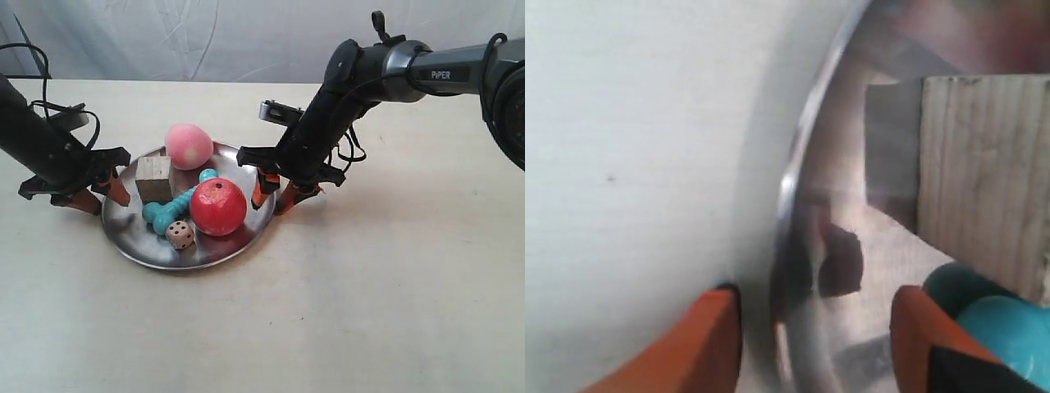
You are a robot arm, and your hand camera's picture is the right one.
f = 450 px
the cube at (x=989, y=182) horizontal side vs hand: Right.
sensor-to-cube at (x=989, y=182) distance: 10.7cm.
